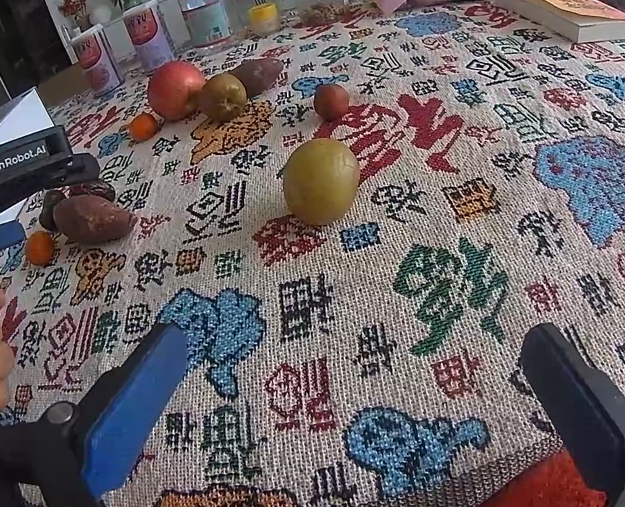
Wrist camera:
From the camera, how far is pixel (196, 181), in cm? 32.4 centimeters
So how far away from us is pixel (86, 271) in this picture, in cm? 28.6 centimeters
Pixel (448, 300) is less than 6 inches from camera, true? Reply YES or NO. NO
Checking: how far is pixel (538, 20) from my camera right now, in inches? 15.6 inches
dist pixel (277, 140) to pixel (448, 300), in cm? 21.4 centimeters
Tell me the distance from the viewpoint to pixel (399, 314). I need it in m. 0.198 meters
